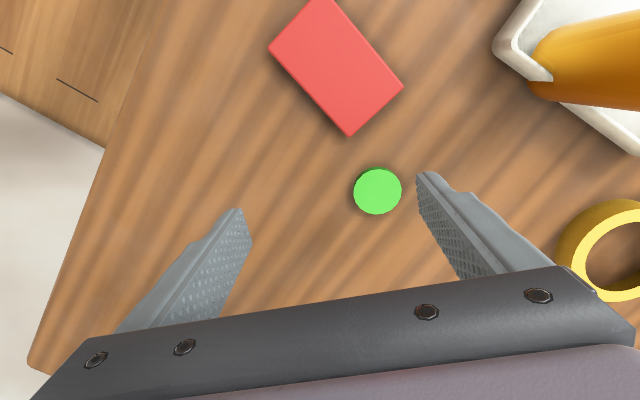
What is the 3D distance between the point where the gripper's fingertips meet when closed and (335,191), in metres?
0.076

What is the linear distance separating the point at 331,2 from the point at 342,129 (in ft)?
0.254

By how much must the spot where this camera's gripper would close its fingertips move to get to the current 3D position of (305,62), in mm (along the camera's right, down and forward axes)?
(-15, -95, 31)

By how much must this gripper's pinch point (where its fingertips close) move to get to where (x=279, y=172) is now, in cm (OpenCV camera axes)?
(-3.7, -2.7, 7.0)

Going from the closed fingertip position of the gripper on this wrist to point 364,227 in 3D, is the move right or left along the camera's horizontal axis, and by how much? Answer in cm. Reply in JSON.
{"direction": "right", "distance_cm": 3.0}

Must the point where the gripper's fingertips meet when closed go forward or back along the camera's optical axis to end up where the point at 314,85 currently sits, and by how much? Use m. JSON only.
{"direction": "forward", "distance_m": 0.036}

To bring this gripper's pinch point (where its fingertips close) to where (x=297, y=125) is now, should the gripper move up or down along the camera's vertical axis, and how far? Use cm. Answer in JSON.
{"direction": "up", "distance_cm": 6.0}

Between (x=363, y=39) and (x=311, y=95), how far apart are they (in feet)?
0.156

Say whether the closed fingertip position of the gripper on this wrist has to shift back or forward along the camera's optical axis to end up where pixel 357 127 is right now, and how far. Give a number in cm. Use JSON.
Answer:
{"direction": "forward", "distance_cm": 4.5}

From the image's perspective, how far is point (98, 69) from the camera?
0.990 m

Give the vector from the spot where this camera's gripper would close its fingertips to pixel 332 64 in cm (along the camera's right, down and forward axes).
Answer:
(0.3, -9.4, 3.1)

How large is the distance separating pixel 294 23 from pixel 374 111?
75mm

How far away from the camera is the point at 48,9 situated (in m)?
0.938

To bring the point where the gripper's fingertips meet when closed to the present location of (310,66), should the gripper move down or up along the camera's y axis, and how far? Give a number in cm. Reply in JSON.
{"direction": "up", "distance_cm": 9.3}

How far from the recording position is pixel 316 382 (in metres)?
0.056

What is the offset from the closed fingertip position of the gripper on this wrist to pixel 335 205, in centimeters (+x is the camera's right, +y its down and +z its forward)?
(0.7, -0.2, 7.9)

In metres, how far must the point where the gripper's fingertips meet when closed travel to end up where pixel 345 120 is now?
0.076

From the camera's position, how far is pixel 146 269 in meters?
0.290

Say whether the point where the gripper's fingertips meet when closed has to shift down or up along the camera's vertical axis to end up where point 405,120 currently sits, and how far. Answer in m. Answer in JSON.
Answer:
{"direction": "up", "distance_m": 0.063}

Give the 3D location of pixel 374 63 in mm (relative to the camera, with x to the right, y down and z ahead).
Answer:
(35, -88, 216)
